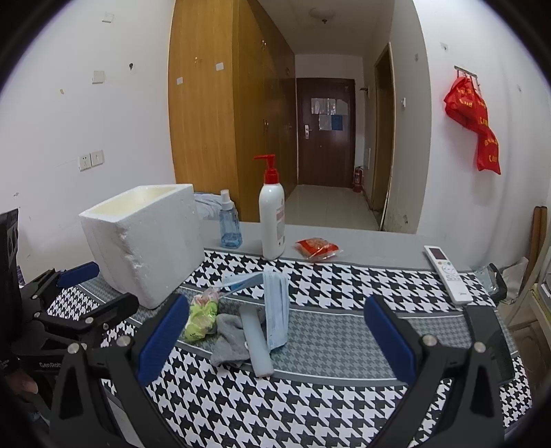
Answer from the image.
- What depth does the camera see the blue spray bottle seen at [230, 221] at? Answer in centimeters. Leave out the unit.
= 44.2
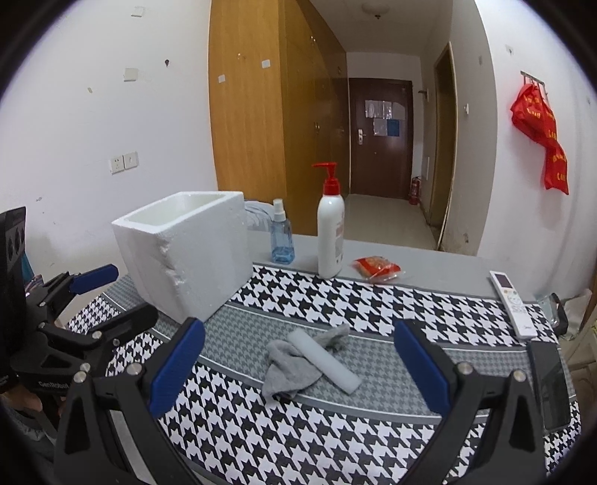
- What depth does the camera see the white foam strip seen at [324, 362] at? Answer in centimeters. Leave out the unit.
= 23.8
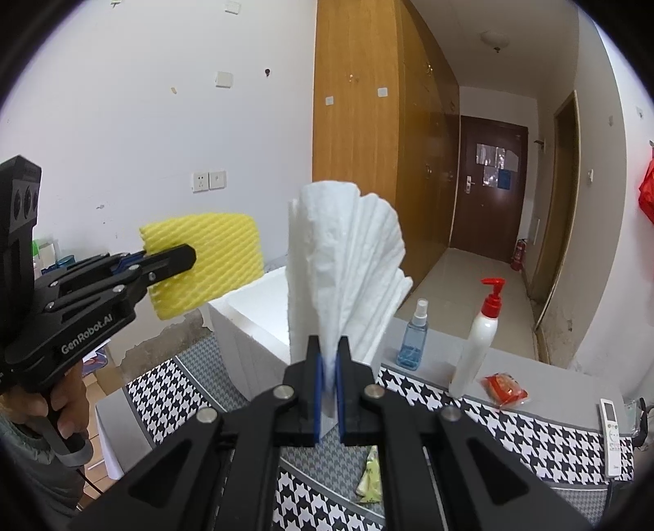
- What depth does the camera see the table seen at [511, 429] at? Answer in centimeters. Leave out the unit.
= 25.2
